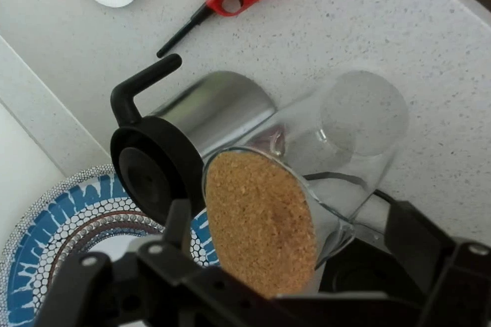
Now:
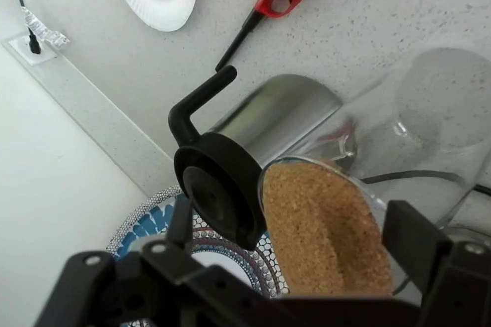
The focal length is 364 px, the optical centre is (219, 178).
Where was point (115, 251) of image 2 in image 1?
[26, 229]
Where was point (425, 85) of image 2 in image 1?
[345, 100]
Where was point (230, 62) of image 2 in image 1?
[173, 50]
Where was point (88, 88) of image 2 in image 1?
[3, 49]
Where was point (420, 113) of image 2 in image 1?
[338, 124]
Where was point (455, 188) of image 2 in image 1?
[359, 190]
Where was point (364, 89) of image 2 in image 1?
[295, 95]
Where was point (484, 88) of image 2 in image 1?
[390, 110]
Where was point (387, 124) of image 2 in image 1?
[312, 130]
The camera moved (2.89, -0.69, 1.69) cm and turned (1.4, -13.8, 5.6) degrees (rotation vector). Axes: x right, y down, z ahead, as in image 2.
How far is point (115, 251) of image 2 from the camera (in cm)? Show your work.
In image 1: (26, 229)
Lens distortion: small
Without the rotation = (26, 229) rotated by (-1.4, 13.8, -5.6) degrees = (132, 246)
Parallax in x = 132 - 115 = 17 px
Pixels from centre = 132 - 219 = -87 px
Depth = (focal length × move right - pixels from centre × move ahead) / parallax = (364 × 2.89 - (-87) × 1.69) / 17 = (1051.96 - (-147.03)) / 17 = 1198.99 / 17 = 70.5 cm
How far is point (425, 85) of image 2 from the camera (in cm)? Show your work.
In image 1: (345, 100)
Lens distortion: small
Without the rotation = (345, 100) rotated by (-1.4, 13.8, -5.6) degrees = (444, 83)
Parallax in x = 444 - 425 = 19 px
Pixels from centre = 444 - 219 = 225 px
Depth = (focal length × move right - pixels from centre × move ahead) / parallax = (364 × 2.89 - 225 × 1.69) / 19 = (1051.96 - 380.25) / 19 = 671.71 / 19 = 35.4 cm
